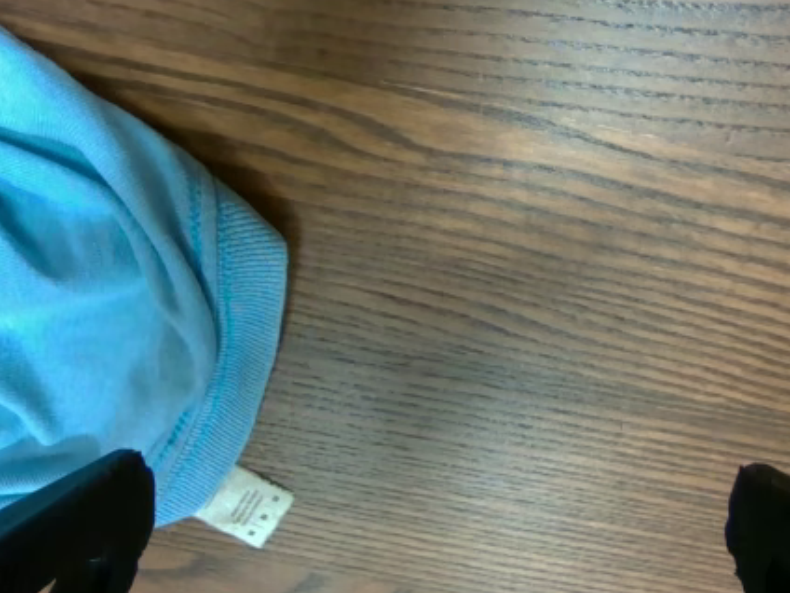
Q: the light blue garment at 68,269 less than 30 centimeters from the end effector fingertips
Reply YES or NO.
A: YES
